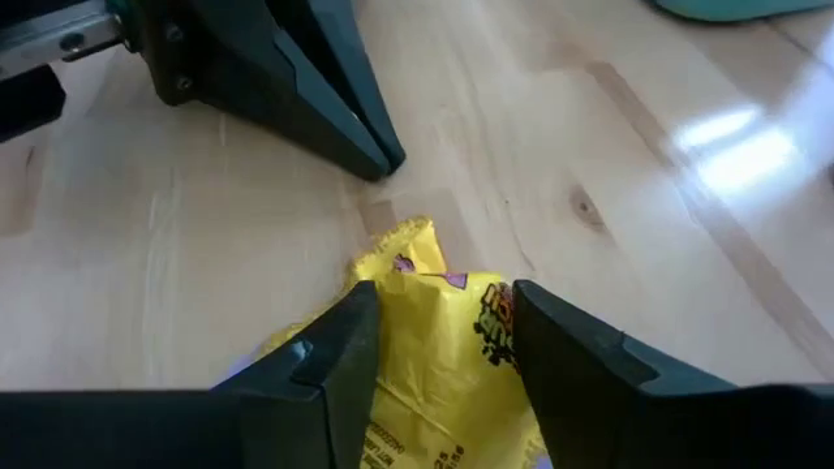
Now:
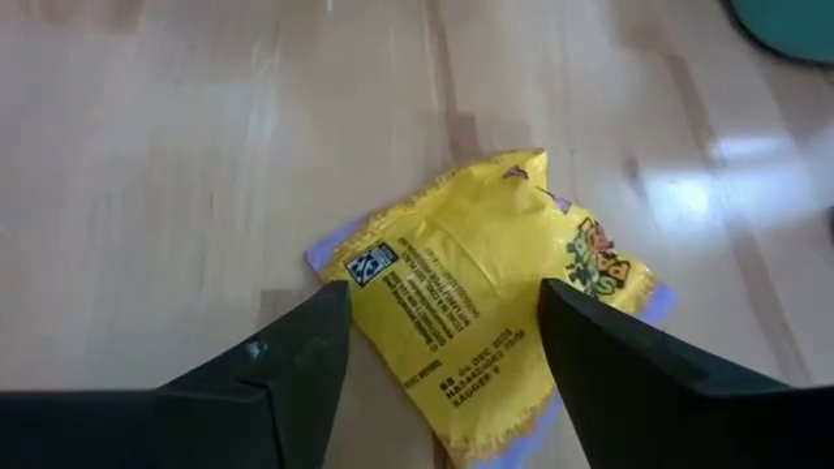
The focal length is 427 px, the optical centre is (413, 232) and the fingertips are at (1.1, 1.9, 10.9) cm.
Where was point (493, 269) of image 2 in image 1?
[406, 387]
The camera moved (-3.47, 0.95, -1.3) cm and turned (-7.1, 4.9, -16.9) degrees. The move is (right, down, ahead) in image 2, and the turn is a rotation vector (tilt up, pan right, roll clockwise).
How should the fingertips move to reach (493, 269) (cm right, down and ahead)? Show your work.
Match in image 1: (406, 387)
Lens distortion: small
Corrected for the turn = (406, 387) rotated by (7.1, -4.9, 16.9) degrees = (335, 318)
Shift in x = 335 − 493 = -158 px
Pixels from centre = 335 − 413 = -78 px
Depth = (focal length × move right − pixels from centre × move ahead) / shift = (427 × (-3.47) − (-78) × (-1.3)) / (-158) = (-1481.69 − 101.4) / (-158) = -1583.09 / (-158) = 10.0 cm
Right of the camera = (x − centre x) × depth / focal length = (493 − 413) × 10.0 / 427 = 1.9 cm
Down from the camera = (y − centre y) × depth / focal length = (269 − 232) × 10.0 / 427 = 0.9 cm
From the fingertips = (right, down, depth) − fingertips = (1.9, 0.9, 10.0) − (1.1, 1.9, 10.9) = (0.8, -1.0, -0.9) cm
Between the fingers? maybe
